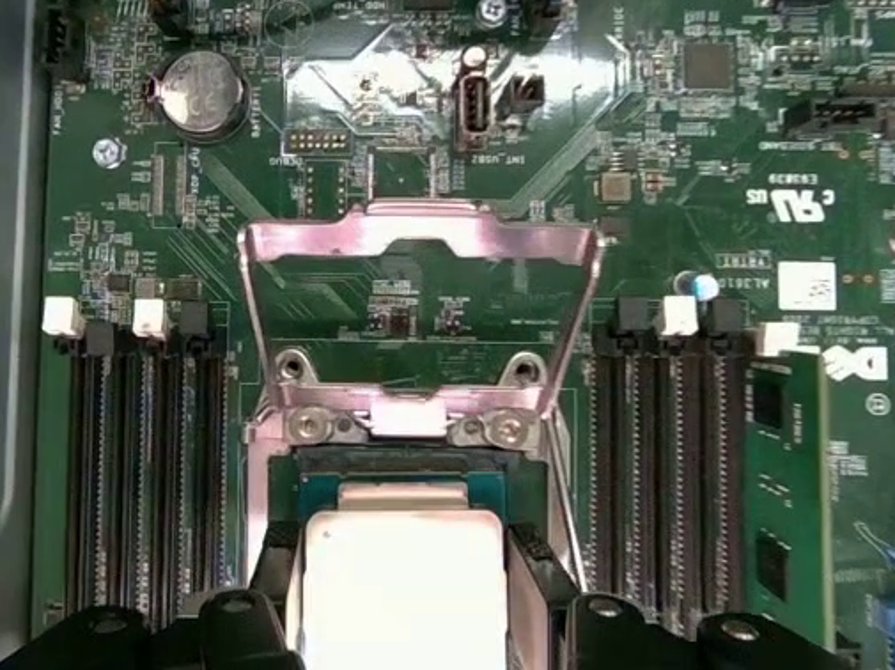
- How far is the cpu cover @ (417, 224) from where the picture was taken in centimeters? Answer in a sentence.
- The camera is separated from the cpu cover @ (417, 224) by 11.5 cm.
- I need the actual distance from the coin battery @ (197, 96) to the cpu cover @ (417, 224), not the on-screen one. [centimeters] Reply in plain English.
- Straight-line distance, the coin battery @ (197, 96) to the cpu cover @ (417, 224): 7.9 cm.
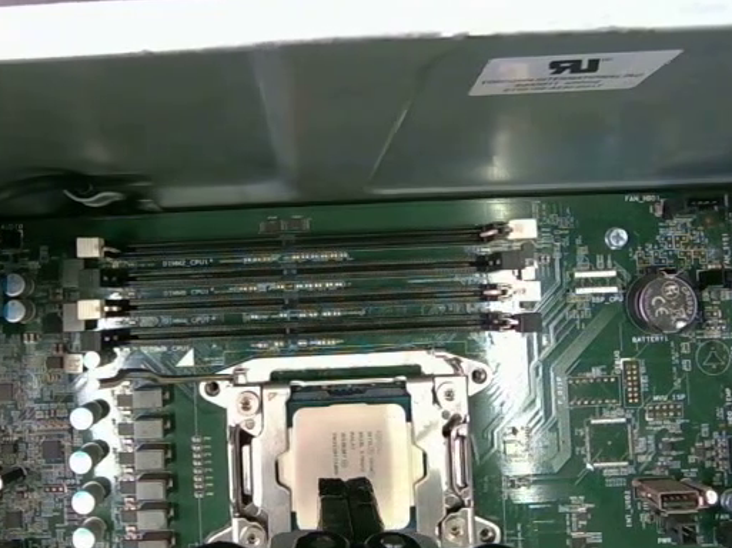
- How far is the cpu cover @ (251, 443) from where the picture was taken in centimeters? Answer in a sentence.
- The camera is separated from the cpu cover @ (251, 443) by 19.3 cm.
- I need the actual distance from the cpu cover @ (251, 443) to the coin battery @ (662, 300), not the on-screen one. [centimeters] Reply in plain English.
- Straight-line distance, the cpu cover @ (251, 443) to the coin battery @ (662, 300): 15.0 cm.
